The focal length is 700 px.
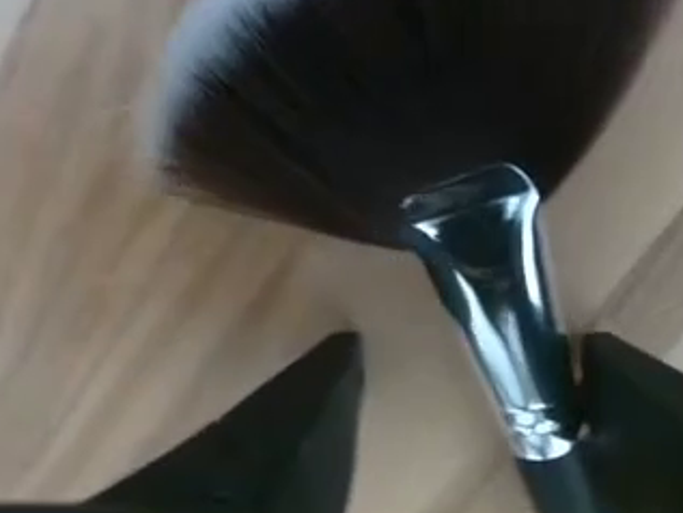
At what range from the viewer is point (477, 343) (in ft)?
0.30

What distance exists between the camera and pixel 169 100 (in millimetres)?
88

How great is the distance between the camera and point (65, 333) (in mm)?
103

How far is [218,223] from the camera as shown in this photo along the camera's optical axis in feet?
0.31

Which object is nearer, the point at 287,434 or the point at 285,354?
the point at 287,434

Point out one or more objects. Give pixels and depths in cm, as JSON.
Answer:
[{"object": "fan-headed makeup brush", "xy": [427, 70], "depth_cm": 8.5}]

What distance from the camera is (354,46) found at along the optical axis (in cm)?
8.4

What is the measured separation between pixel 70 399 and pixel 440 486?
5.8cm

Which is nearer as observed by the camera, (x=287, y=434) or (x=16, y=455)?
(x=287, y=434)

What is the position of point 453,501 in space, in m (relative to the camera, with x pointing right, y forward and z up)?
(0.018, 0.112, -0.040)

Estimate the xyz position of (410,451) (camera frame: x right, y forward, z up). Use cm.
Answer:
(1.1, 10.8, -3.0)

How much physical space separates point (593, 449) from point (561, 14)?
5.9 centimetres

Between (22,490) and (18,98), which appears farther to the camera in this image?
(22,490)

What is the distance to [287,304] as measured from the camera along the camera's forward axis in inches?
3.89

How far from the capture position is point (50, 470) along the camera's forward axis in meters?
0.11

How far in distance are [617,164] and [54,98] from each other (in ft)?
0.24

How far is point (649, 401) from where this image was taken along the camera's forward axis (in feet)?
0.26

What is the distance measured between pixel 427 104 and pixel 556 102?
16mm
